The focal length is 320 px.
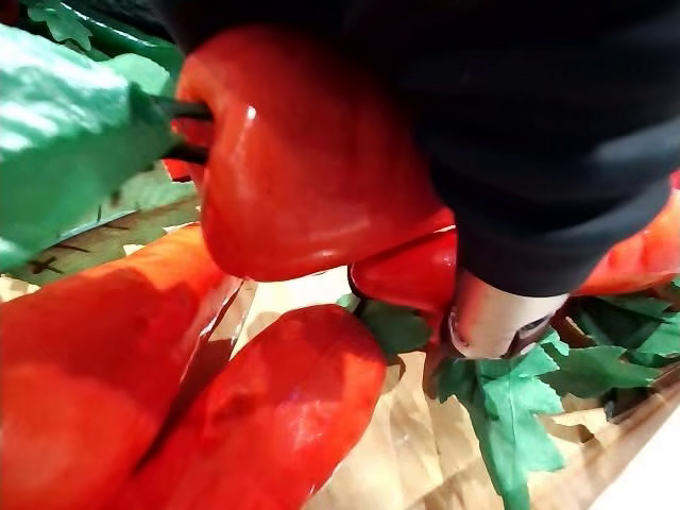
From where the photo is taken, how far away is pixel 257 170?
0.069m

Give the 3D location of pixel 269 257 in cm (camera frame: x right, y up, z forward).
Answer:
(-1.9, 0.2, 7.5)

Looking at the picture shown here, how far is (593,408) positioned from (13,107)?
0.227 meters

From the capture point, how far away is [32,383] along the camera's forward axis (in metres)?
0.099

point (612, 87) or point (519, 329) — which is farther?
point (519, 329)

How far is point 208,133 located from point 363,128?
0.111ft

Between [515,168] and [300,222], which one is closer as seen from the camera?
[515,168]

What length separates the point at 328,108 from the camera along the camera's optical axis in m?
0.070

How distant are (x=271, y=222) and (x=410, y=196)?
0.108 ft

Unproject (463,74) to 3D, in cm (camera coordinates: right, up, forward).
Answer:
(1.7, 2.9, 4.9)

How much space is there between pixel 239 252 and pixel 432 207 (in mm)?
48

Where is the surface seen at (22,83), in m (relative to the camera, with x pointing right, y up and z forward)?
(-0.051, 0.029, 0.050)

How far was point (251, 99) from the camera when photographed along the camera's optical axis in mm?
67

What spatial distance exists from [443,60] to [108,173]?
0.204 ft

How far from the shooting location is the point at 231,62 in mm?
67

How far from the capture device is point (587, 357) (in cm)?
13.8

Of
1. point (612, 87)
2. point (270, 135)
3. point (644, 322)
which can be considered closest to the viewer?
point (612, 87)

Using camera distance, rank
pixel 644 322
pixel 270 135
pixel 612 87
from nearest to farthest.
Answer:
pixel 612 87, pixel 270 135, pixel 644 322

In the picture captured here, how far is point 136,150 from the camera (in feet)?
0.201

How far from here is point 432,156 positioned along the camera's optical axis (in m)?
0.067

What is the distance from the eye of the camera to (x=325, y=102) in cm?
6.9

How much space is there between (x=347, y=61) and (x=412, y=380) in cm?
13.3

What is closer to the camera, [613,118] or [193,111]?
[613,118]
